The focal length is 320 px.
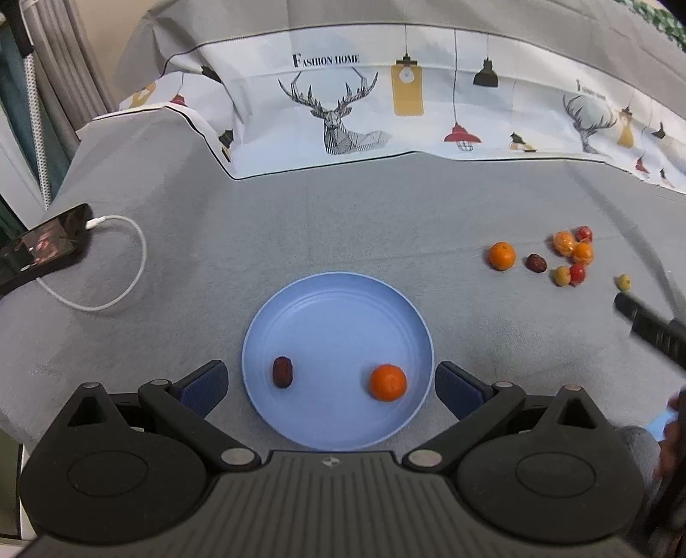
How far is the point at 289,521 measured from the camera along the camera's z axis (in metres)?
0.042

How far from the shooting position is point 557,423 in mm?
62

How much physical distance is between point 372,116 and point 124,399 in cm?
60.7

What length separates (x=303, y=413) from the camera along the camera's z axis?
299 millimetres

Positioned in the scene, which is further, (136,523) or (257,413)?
(257,413)

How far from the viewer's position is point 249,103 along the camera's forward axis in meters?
0.502

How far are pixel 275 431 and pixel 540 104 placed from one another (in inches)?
29.97

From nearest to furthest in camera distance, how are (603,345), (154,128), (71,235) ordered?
(71,235) < (603,345) < (154,128)

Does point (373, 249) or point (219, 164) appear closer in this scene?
point (373, 249)

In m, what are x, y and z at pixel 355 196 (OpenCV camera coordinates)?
(0.033, -0.135, 0.469)

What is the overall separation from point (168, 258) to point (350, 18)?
20.16 inches

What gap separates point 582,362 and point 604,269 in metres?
0.185

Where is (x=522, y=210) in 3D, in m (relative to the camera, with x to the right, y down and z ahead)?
(0.304, -0.123, 0.441)

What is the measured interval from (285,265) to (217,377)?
0.290 metres

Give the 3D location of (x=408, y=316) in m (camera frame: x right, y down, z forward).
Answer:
(0.081, 0.033, 0.338)

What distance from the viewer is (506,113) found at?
52.7cm

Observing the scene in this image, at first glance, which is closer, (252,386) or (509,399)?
(509,399)

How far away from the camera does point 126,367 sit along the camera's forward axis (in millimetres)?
243

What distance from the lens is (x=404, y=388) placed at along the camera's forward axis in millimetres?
296

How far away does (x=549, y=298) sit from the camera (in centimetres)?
35.6

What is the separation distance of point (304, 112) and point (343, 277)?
36.8 cm

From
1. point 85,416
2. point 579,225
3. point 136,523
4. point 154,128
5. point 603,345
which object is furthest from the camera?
point 579,225

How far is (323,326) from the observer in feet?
1.145
